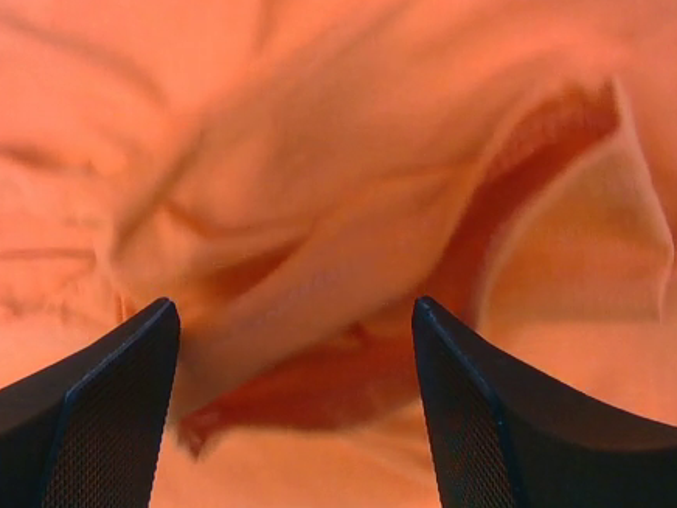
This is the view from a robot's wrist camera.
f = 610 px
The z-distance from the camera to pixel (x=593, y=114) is 15 centimetres.
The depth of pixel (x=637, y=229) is 16 centimetres.
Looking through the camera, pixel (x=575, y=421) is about 8 centimetres away.
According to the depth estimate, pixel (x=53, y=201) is 16 centimetres from the camera.
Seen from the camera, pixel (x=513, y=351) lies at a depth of 17 centimetres.
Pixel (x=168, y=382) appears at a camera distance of 14 centimetres.
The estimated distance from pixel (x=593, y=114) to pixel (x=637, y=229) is 3 centimetres.
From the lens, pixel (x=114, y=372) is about 10 centimetres away.
